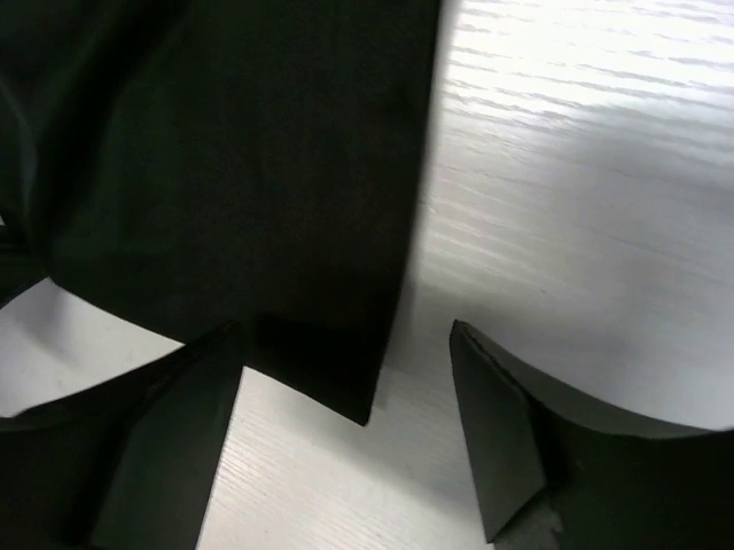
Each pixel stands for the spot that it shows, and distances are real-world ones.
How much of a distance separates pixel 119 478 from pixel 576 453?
0.231 feet

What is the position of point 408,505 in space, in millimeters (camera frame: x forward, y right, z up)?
(180, 17, -90)

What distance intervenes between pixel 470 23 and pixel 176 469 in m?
0.13

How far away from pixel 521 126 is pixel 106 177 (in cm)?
17.7

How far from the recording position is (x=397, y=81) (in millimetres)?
131

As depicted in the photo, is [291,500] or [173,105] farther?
[291,500]

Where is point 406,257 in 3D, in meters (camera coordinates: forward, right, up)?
(0.149, 0.013, 0.008)

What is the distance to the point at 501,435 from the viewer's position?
94mm

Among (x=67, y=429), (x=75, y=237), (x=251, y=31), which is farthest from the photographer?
(x=75, y=237)

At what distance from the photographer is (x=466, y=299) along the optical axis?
0.14m

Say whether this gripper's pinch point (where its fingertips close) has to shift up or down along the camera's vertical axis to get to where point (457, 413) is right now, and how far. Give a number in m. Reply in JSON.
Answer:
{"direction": "down", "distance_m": 0.030}

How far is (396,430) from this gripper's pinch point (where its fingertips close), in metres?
0.05

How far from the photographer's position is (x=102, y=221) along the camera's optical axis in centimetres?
20.9

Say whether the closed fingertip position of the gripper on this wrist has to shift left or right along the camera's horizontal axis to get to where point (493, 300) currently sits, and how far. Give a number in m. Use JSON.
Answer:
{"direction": "right", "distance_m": 0.046}

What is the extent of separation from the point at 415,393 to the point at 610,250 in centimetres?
8.1

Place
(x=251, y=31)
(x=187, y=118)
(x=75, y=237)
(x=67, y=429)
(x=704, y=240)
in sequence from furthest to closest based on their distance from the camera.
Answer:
1. (x=75, y=237)
2. (x=187, y=118)
3. (x=251, y=31)
4. (x=704, y=240)
5. (x=67, y=429)

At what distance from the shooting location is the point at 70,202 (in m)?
0.21

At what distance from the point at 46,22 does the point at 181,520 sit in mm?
199

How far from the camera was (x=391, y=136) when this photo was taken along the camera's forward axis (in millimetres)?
137

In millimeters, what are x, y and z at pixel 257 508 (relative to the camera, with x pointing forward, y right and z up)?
(224, -55, -114)

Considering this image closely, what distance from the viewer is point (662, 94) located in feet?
0.35

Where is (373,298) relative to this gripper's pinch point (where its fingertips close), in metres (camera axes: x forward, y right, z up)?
(0.008, 0.008, 0.011)

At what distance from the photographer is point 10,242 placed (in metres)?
0.22

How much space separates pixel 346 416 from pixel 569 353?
0.274 feet

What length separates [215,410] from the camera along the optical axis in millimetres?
117

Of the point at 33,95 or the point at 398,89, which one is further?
the point at 33,95

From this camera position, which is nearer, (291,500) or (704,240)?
(704,240)
